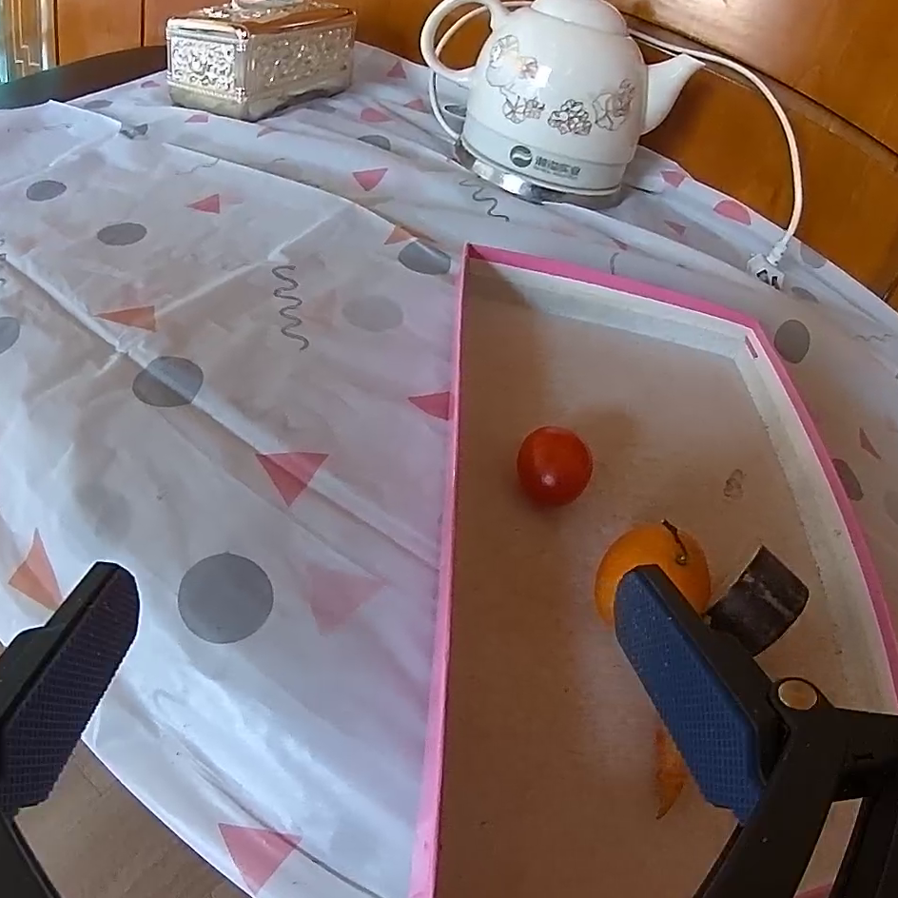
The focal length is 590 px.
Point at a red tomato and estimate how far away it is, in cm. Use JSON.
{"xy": [551, 457], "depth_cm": 20.4}
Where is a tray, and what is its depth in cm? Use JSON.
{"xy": [540, 848], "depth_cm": 12.4}
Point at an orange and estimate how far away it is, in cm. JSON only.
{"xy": [689, 556], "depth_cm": 16.3}
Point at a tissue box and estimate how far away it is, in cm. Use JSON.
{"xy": [244, 57], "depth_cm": 44.1}
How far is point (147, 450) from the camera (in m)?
0.210
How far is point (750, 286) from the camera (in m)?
0.339
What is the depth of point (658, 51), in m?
0.439
